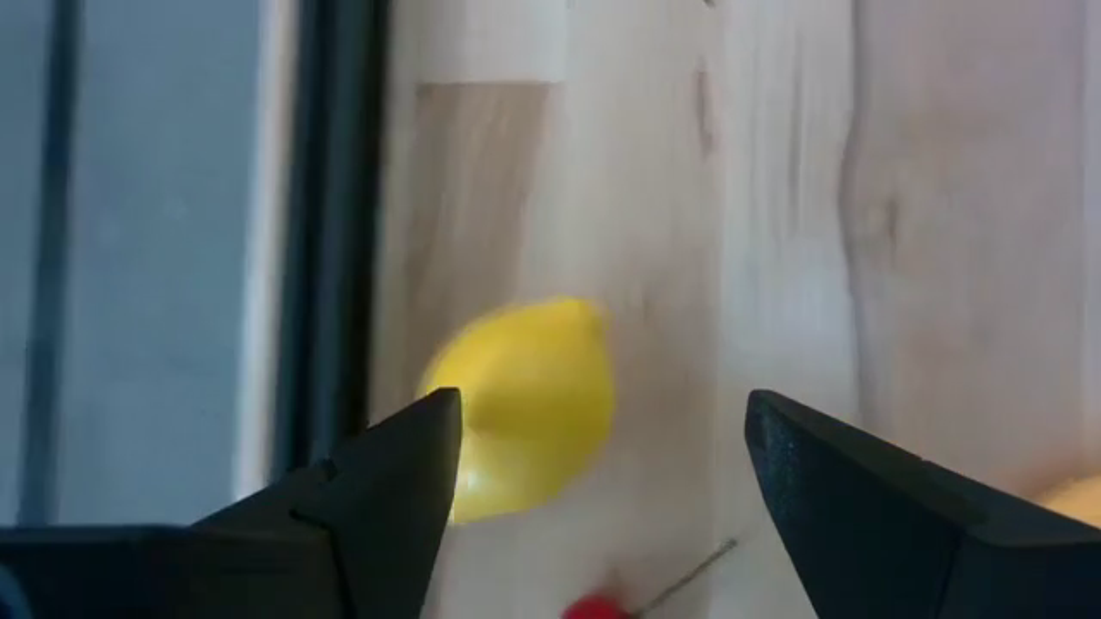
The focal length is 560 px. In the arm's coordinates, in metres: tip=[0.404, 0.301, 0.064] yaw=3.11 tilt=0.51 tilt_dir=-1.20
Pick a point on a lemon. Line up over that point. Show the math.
Lemon: at (518, 408)
Where the gripper would land: (628, 403)
Gap right in the image ≈ -0.023 m
Gap up in the image ≈ 0.000 m
Image right, in the arm's axes = (cos(yaw), sin(yaw)) = (cos(3.11), sin(3.11)) = (-1.000, 0.032)
Image up, in the arm's axes = (-sin(yaw), cos(yaw)) = (-0.032, -1.000)
Move = gap right · image right + gap up · image up = -0.023 · (-1.000, 0.032) + 0.000 · (-0.032, -1.000) = (0.023, -0.001) m
Target = tip + move = (0.404, 0.301) + (0.023, -0.001) = (0.427, 0.300) m
Distance to move = √(0.023² + (-0.001)²) = 0.023 m
Lined up to begin with (within 0.02 m)? 0.023 ≥ 0.02, so no
